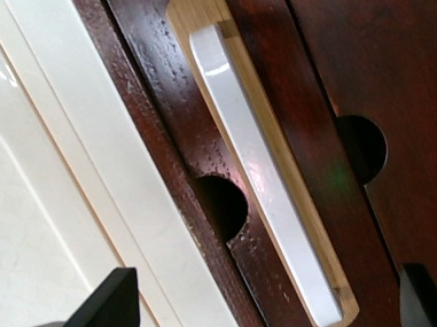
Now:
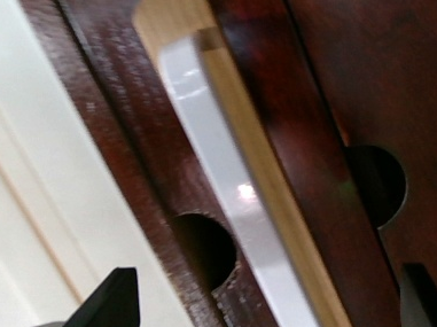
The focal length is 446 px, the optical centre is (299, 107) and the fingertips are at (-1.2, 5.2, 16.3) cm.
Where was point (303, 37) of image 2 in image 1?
[301, 27]
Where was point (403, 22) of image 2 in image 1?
[380, 15]
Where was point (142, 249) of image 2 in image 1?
[169, 206]
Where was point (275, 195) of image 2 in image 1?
[279, 158]
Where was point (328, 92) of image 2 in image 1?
[322, 72]
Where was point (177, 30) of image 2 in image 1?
[200, 22]
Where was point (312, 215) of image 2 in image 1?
[309, 175]
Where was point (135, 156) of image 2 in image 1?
[164, 127]
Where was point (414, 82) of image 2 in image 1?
[391, 63]
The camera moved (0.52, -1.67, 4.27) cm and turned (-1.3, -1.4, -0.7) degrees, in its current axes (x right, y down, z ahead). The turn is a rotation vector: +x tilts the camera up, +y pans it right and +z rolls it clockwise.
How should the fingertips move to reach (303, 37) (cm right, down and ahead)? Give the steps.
In image 1: (301, 27)
Lens distortion: small
Without the rotation = (301, 27) rotated by (1.3, 1.4, 0.7) degrees = (313, 17)
Shift in y = 17 - 37 = -20 px
Pixels from centre = 17 - 107 = -90 px
Depth = (focal length * move down - pixels from centre * move ahead) / shift = (446 * (-1.67) - (-90) * 4.27) / (-20) = (-744.82 - (-384.3)) / (-20) = -360.52 / (-20) = 18.0 cm
Right of the camera = (x - centre x) * depth / focal length = (303 - 299) * 18.0 / 446 = 0.2 cm
Down from the camera = (y - centre y) * depth / focal length = (37 - 107) * 18.0 / 446 = -2.8 cm
Offset = (right, down, depth) - fingertips = (0.2, -2.8, 18.0) - (-1.2, 5.2, 16.3) = (1.4, -8.0, 1.7) cm
Between the fingers? no
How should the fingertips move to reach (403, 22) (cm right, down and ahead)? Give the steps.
In image 1: (380, 15)
Lens distortion: small
Without the rotation = (380, 15) rotated by (1.3, 1.4, 0.7) degrees = (393, 5)
Shift in y = 5 - 22 = -17 px
Pixels from centre = 5 - 107 = -102 px
Depth = (focal length * move down - pixels from centre * move ahead) / shift = (446 * (-1.67) - (-102) * 4.27) / (-17) = (-744.82 - (-435.54)) / (-17) = -309.28 / (-17) = 18.2 cm
Right of the camera = (x - centre x) * depth / focal length = (403 - 299) * 18.2 / 446 = 4.2 cm
Down from the camera = (y - centre y) * depth / focal length = (22 - 107) * 18.2 / 446 = -3.5 cm
Offset = (right, down, depth) - fingertips = (4.2, -3.5, 18.2) - (-1.2, 5.2, 16.3) = (5.4, -8.7, 1.9) cm
Between the fingers? no
